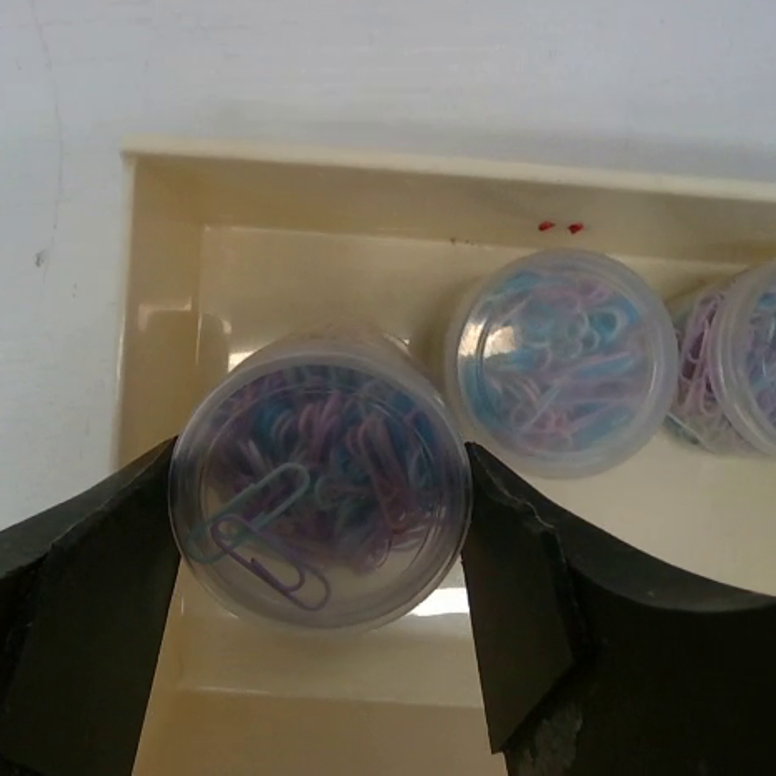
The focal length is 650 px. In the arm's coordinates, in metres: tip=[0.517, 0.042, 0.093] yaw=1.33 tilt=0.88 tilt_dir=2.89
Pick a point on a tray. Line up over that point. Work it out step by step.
Tray: pixel (260, 242)
Going straight down, the gripper lands at: (324, 458)
Offset right in the image ≈ -0.024 m
Offset up in the image ≈ 0.064 m
Image right, in the arm's axes = (cos(yaw), sin(yaw)) = (cos(1.33), sin(1.33)) = (0.238, 0.971)
Image up, in the arm's axes = (-sin(yaw), cos(yaw)) = (-0.971, 0.238)
Move = offset right × image right + offset up × image up = -0.024 × (0.238, 0.971) + 0.064 × (-0.971, 0.238) = (-0.068, -0.008) m
Target = tip + move = (0.517, 0.042) + (-0.068, -0.008) = (0.449, 0.034) m
Length of the move = √((-0.068)² + (-0.008)²) = 0.068 m
Lined up to begin with (within 0.02 m)? 0.068 ≥ 0.02, so no
